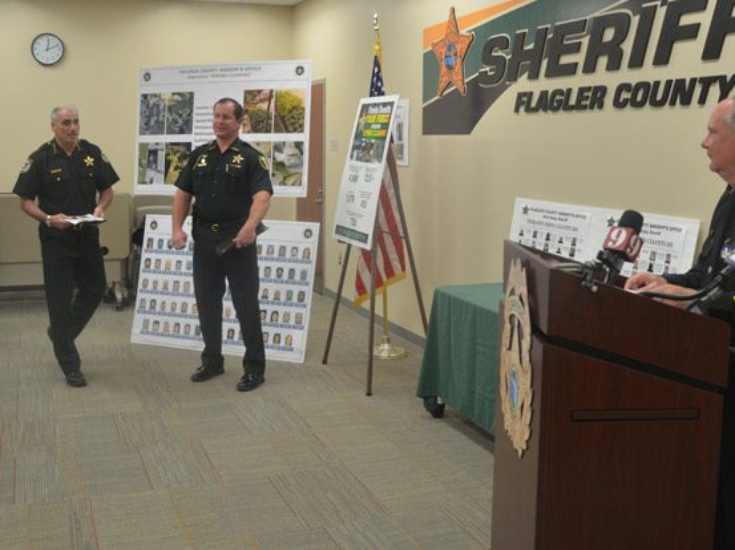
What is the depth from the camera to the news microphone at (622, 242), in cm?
199.0
